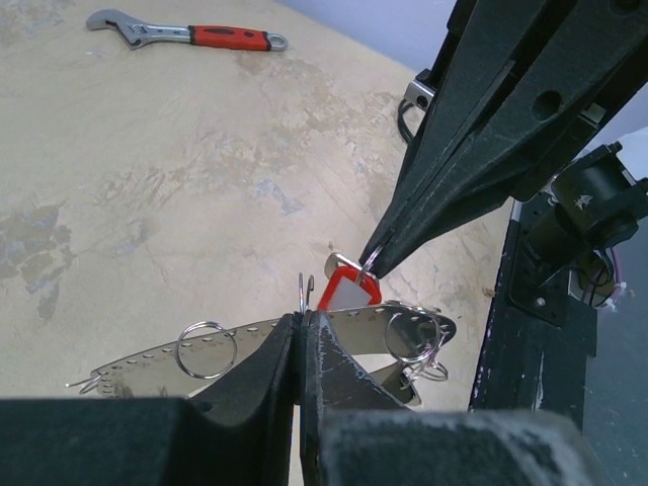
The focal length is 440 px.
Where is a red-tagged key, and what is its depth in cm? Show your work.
Pixel: (345, 296)
Edges: (344, 265), (350, 307)
Size in pixels = sqrt((350 - 344)^2 + (307 - 265)^2) = 42 px
Real size: about 1.6 cm
Depth = focal length * real size / size in pixels = 440 * 1.6 / 42 = 16.8 cm
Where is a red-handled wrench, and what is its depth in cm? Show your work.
Pixel: (139, 32)
Edges: (86, 23), (270, 50)
Size in pixels = sqrt((270 - 86)^2 + (50 - 23)^2) = 186 px
Real size: about 23.5 cm
Depth = focal length * real size / size in pixels = 440 * 23.5 / 186 = 55.6 cm
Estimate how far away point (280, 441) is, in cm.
8.1
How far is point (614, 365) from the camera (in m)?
0.47
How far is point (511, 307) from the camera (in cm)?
48.4
